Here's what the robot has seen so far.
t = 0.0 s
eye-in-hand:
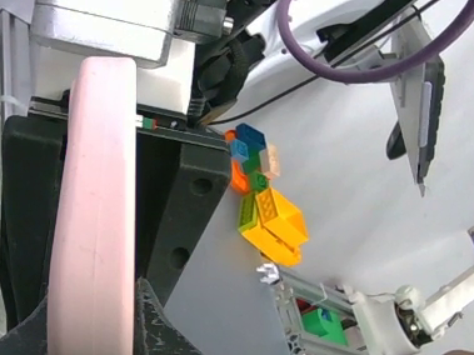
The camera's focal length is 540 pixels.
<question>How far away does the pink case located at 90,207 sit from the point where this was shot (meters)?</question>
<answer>0.08 m</answer>
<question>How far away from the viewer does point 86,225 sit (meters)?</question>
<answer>0.08 m</answer>
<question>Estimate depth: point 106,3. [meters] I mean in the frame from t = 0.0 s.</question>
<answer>0.16 m</answer>
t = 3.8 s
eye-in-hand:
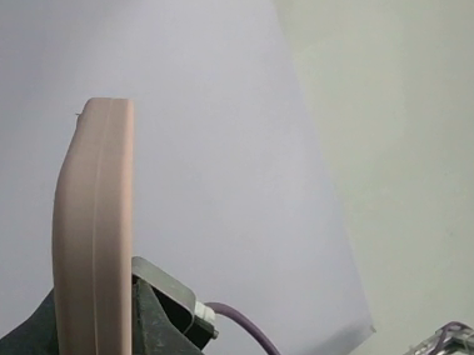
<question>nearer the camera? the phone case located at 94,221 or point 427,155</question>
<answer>the phone case located at 94,221</answer>
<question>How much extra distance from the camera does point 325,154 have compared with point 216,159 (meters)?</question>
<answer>0.16 m</answer>
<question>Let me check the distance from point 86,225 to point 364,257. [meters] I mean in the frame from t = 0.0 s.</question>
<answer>2.27 m</answer>
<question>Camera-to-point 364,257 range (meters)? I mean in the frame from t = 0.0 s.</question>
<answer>2.27 m</answer>
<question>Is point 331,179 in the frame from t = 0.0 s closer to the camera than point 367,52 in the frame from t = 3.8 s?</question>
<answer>no</answer>
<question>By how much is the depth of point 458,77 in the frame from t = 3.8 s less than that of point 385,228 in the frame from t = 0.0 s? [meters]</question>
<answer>0.90 m</answer>
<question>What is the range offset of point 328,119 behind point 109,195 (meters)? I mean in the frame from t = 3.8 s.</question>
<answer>0.92 m</answer>
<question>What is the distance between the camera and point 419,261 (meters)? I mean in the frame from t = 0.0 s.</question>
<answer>2.39 m</answer>
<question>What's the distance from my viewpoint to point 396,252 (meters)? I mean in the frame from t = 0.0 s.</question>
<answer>2.32 m</answer>
